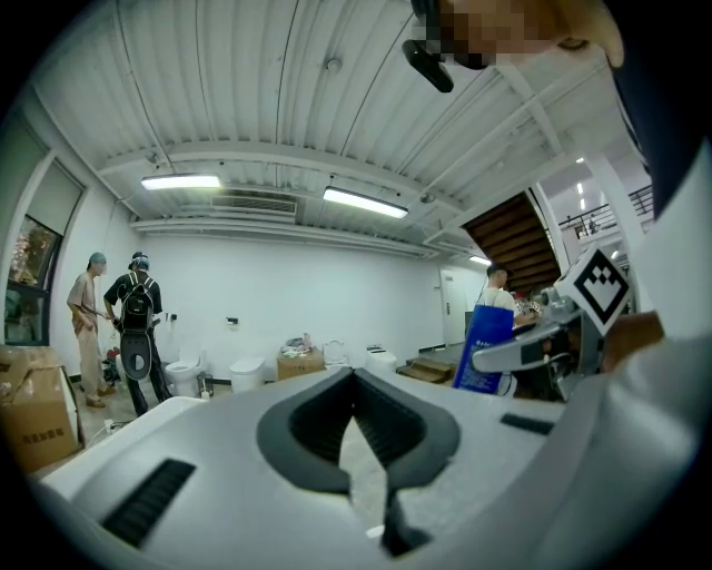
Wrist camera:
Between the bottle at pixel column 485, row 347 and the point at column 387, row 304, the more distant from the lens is the point at column 387, row 304.
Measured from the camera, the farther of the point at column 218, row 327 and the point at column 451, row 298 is the point at column 451, row 298.
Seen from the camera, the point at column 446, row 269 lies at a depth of 422 cm.
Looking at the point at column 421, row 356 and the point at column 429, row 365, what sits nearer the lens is the point at column 429, row 365.
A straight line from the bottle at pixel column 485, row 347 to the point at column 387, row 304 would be 329 cm long.
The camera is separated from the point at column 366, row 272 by 335 cm.
